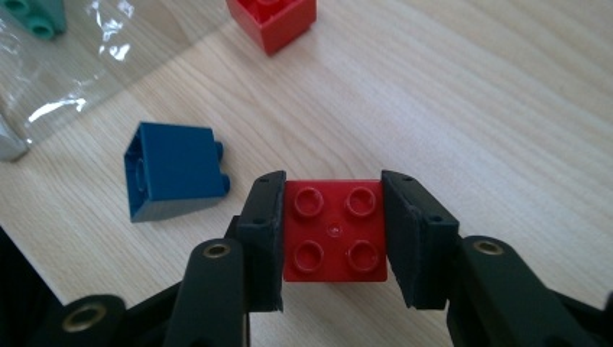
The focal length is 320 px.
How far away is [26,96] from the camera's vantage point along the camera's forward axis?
0.158 meters

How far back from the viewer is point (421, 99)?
14.8 cm

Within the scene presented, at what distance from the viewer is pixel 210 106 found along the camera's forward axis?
152mm

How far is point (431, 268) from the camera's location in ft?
0.240

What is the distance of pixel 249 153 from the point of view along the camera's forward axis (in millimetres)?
145

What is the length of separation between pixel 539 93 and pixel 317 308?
0.463ft

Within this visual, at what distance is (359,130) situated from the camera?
145mm

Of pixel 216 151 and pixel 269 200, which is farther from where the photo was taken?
pixel 216 151

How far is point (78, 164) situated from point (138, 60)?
6.0 cm

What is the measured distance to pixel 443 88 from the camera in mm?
149

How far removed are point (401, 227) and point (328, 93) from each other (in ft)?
0.288

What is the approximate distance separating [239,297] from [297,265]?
1.49 inches

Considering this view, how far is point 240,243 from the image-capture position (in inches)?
2.84

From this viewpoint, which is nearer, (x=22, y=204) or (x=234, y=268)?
(x=234, y=268)

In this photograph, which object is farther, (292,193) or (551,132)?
(551,132)

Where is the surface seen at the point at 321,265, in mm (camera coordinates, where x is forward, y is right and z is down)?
(93, 5, 27)

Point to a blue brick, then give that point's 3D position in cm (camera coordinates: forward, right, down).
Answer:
[172, 172], at (11.7, -5.0, 0.0)

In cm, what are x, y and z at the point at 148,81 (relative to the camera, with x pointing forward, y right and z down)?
(15.8, -8.0, -4.6)
